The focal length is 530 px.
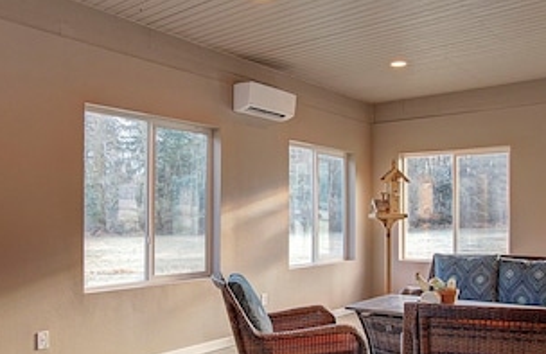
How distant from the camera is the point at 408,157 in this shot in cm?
724

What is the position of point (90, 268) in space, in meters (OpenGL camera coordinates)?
(-1.43, -0.73, -4.13)

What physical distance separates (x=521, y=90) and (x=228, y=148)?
3.56 meters

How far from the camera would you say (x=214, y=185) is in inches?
205

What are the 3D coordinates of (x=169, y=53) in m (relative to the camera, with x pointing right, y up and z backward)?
(-0.90, 1.05, -4.80)

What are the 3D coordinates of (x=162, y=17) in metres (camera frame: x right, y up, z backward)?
(-0.87, 1.24, -4.41)

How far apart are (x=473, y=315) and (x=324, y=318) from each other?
1640 mm

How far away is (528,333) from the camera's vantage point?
6.50ft

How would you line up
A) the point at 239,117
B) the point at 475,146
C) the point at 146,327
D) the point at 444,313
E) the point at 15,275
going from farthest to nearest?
the point at 475,146 → the point at 239,117 → the point at 146,327 → the point at 15,275 → the point at 444,313

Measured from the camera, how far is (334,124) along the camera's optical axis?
6.81 m

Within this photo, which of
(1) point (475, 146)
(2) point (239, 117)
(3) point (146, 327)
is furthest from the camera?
(1) point (475, 146)

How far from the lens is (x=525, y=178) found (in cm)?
620

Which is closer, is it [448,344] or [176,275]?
[448,344]

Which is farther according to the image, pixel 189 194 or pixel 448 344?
pixel 189 194

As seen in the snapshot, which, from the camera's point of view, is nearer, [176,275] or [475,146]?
[176,275]

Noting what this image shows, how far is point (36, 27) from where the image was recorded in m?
3.89

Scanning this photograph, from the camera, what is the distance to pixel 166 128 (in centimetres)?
485

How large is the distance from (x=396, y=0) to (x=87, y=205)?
2.78m

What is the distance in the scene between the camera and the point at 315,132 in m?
6.45

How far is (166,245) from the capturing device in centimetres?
475

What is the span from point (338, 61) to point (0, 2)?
311 cm

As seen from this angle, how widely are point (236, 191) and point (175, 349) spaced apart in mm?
1638

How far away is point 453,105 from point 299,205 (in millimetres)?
2391
